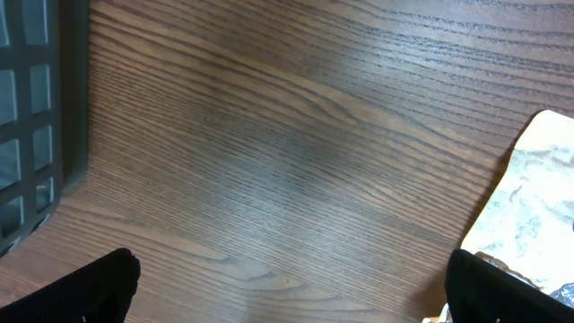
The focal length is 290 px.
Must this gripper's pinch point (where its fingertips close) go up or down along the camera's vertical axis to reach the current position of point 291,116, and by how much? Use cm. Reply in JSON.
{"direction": "up", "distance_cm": 6.5}

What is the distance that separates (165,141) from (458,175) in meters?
0.206

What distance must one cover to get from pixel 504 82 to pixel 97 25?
0.257m

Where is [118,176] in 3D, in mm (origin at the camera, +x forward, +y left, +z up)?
(230, 134, -11)

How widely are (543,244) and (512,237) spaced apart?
0.017 m

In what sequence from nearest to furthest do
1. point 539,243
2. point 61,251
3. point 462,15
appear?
point 462,15, point 539,243, point 61,251

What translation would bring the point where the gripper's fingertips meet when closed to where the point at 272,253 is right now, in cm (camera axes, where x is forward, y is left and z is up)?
(14.0, 1.2, -4.0)

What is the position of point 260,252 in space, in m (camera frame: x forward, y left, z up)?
(0.237, 0.022, -0.073)

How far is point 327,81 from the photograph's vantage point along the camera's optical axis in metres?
0.183

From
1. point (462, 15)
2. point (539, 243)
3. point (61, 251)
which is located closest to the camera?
point (462, 15)

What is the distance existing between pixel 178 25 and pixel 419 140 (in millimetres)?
171

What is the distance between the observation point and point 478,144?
183 mm

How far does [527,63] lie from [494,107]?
2.8cm

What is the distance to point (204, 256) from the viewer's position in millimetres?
247

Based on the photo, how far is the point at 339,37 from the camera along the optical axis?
0.568ft

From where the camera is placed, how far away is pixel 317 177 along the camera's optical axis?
20.7 centimetres

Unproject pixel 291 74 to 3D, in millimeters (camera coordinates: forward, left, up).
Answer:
(184, -2, 56)

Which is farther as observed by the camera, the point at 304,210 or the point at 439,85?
the point at 304,210

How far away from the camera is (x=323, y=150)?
0.654ft

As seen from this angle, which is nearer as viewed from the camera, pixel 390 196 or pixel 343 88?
pixel 343 88

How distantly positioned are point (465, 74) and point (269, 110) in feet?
0.398

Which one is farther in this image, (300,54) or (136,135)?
(136,135)

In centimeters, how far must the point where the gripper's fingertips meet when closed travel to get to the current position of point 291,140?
11.5

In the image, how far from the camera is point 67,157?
206 millimetres

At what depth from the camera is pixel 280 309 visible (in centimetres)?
25.4

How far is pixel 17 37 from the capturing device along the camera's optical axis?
0.452 ft

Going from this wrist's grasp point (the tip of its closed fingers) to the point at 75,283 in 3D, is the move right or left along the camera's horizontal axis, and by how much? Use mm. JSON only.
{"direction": "left", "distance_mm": 50}
